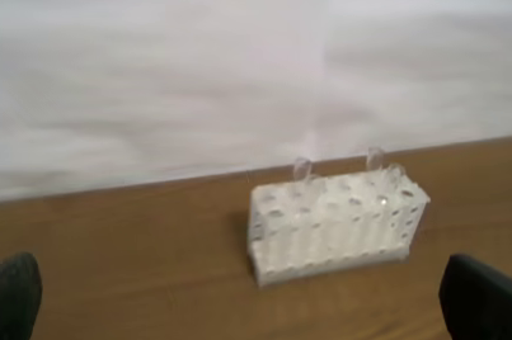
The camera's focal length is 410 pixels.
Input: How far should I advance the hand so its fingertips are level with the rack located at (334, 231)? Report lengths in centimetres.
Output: 27.1 centimetres
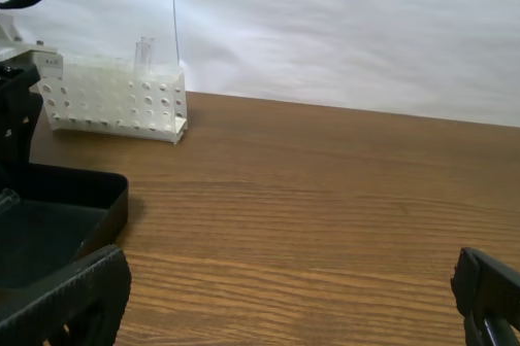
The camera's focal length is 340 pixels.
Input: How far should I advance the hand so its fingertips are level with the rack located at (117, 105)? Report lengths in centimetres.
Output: 35.7 centimetres
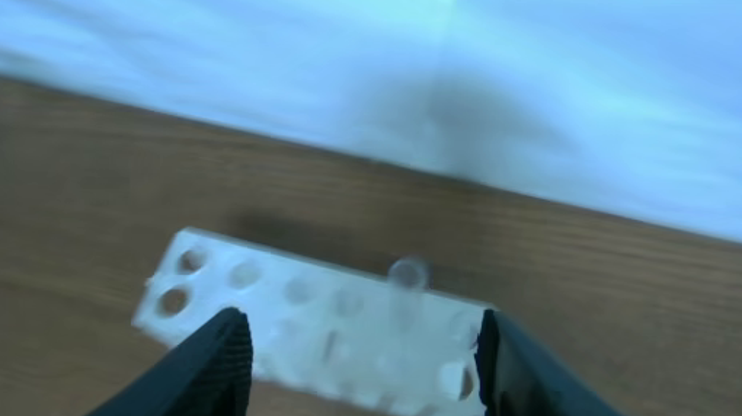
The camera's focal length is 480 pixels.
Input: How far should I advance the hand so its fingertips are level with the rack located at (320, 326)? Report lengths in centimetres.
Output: 10.7 centimetres
